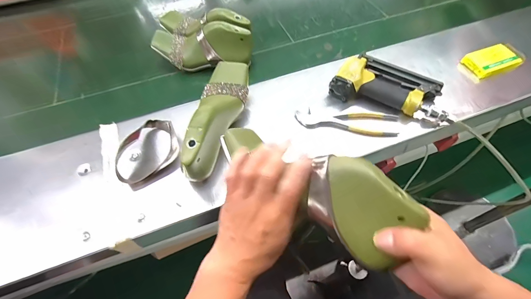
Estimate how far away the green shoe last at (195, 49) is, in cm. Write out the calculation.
Endpoints: (151, 48), (251, 34)
Physical span ~ 24.3 cm
Span in the image = sqrt((251 - 151)**2 + (48 - 34)**2) = 101 px
Focal length ~ 260 px
Distance from the camera = focal length * physical span / span in the image = 260 * 24.3 / 101 = 62.6 cm
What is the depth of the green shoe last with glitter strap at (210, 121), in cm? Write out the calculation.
Endpoints: (239, 62), (188, 180)
Physical span ~ 22.5 cm
Span in the image = sqrt((239 - 188)**2 + (180 - 62)**2) = 129 px
Distance from the camera = focal length * physical span / span in the image = 260 * 22.5 / 129 = 45.3 cm
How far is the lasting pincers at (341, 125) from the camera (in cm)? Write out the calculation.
Endpoints: (294, 113), (396, 121)
Physical span ~ 20.1 cm
Span in the image = sqrt((396 - 294)**2 + (121 - 113)**2) = 102 px
Distance from the camera = focal length * physical span / span in the image = 260 * 20.1 / 102 = 51.2 cm
